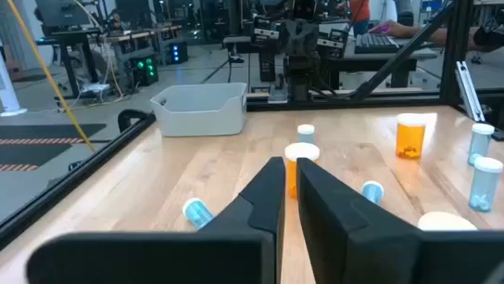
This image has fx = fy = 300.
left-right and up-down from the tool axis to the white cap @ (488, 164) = right 10 in / down 4 in
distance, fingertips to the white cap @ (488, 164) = 13 in
